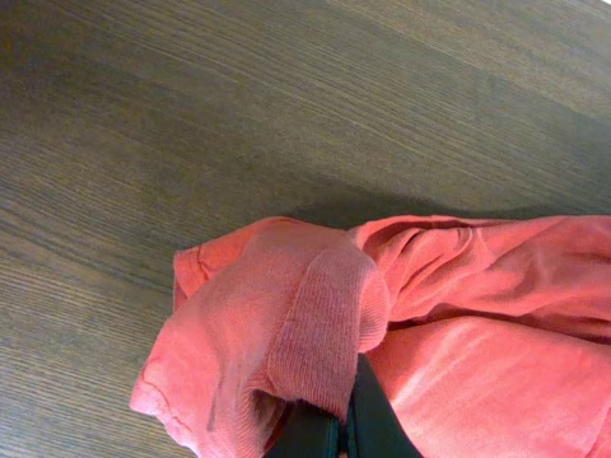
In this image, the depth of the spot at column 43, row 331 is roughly 26.1 cm.
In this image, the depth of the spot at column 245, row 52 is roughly 32.6 cm.
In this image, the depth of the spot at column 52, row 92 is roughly 29.8 cm.
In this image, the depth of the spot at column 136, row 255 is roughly 27.9 cm.
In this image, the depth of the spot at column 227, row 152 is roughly 30.4 cm.
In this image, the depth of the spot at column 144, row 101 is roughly 30.5 cm.
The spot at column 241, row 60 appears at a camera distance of 32.4 cm.
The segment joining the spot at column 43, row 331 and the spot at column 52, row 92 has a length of 15.9 cm.
